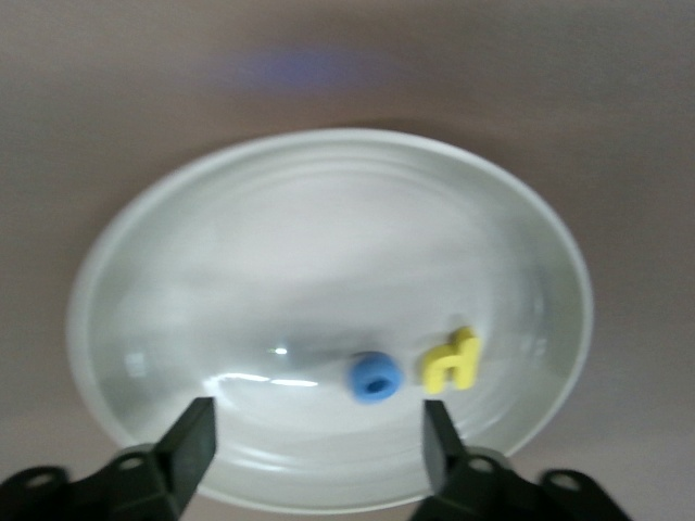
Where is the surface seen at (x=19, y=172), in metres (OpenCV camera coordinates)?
(-0.112, -0.030, 0.140)

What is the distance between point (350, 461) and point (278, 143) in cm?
17.5

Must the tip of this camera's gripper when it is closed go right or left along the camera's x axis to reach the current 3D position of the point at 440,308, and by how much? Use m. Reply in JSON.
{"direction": "right", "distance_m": 0.049}

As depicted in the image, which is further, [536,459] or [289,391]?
[536,459]

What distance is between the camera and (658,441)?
247 mm

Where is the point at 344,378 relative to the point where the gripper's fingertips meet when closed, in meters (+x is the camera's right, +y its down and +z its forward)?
(0.008, -0.005, 0.034)

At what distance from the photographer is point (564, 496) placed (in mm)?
96

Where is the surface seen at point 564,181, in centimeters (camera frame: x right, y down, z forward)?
(8.0, -3.0, 15.7)

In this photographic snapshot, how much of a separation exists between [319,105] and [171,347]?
0.383 feet

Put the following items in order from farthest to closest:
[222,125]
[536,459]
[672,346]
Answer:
[536,459] > [672,346] > [222,125]

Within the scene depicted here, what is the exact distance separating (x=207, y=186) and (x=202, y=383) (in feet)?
0.330

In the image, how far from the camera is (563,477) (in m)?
0.101

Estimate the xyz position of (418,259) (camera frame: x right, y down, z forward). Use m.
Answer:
(0.027, -0.001, 0.167)

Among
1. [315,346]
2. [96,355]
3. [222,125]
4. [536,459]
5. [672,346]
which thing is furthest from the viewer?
[536,459]

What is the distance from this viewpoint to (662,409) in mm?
232

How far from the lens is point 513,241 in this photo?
6.25 inches

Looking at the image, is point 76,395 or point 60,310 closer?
point 60,310

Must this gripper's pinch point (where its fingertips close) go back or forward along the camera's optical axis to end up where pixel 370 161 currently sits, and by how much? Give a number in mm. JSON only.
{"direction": "back", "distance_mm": 24}

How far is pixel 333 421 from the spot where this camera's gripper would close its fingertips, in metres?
0.054

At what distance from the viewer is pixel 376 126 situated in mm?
142

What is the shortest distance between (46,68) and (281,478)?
0.203 meters

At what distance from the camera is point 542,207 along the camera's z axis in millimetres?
130

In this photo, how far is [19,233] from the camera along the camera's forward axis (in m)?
0.152

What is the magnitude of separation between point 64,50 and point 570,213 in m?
0.181

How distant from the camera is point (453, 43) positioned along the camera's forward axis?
0.427ft

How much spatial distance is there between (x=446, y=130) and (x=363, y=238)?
1.91 inches

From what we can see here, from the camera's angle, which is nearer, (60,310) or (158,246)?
(158,246)
